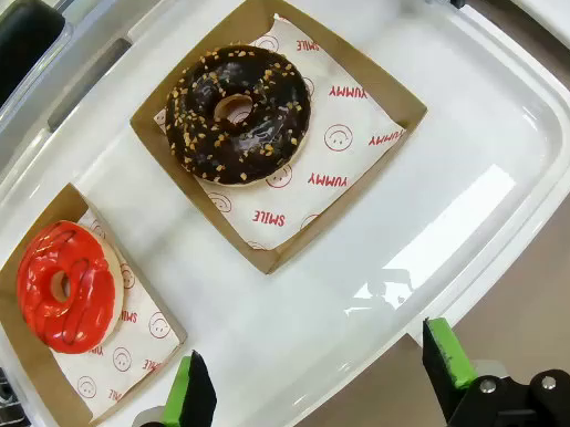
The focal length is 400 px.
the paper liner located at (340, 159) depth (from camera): 24.4 centimetres.
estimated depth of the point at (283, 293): 24.2 centimetres.
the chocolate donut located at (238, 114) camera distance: 23.9 centimetres.
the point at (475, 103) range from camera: 23.1 centimetres.
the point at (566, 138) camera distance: 20.5 centimetres.
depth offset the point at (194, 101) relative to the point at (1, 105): 16.1 centimetres.
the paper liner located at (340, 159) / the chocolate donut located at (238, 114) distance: 6.8 centimetres.
